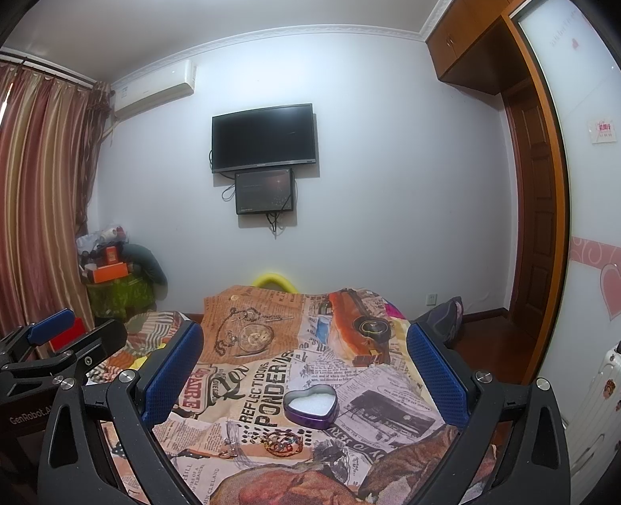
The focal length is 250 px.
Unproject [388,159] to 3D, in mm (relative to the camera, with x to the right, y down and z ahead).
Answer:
(539, -640, 1554)

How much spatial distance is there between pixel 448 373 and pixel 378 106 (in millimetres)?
1836

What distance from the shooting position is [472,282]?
66.47 inches

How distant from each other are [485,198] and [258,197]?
1.736 m

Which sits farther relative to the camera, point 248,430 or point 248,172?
point 248,172

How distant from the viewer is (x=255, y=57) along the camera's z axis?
1.435 meters

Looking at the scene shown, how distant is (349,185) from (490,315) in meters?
1.689

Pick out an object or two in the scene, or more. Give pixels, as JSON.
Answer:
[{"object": "beaded bracelet", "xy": [283, 447]}]

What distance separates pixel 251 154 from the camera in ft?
4.916

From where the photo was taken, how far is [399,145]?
5.035ft

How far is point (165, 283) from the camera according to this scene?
5.655 ft

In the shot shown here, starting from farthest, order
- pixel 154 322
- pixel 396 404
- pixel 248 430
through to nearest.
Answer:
pixel 154 322 > pixel 396 404 > pixel 248 430

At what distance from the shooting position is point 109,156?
1.569 meters

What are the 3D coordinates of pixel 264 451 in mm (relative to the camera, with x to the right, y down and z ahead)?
(-67, 299, 275)

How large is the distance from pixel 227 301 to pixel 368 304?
0.552 metres

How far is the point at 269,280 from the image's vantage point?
66.35 inches

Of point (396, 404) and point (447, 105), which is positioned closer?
point (396, 404)

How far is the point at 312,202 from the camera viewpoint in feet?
5.301
